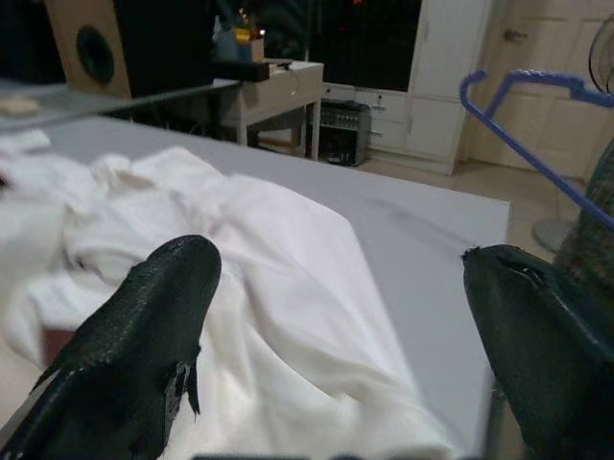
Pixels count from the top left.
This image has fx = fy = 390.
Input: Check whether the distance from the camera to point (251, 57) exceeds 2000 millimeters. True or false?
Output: False.
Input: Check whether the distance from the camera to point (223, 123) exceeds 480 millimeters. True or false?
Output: True.
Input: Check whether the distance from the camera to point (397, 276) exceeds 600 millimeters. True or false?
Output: False.
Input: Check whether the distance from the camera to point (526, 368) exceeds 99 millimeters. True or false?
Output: False.
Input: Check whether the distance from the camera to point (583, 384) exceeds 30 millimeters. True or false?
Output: True.
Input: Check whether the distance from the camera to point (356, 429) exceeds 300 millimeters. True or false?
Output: False.
